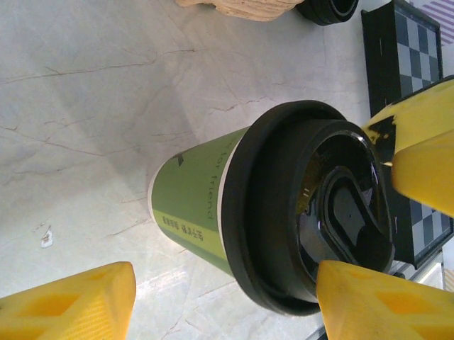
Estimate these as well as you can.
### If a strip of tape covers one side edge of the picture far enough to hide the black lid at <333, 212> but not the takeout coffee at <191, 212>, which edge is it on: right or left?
right

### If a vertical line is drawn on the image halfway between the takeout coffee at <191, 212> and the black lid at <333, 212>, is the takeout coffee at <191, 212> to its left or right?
left

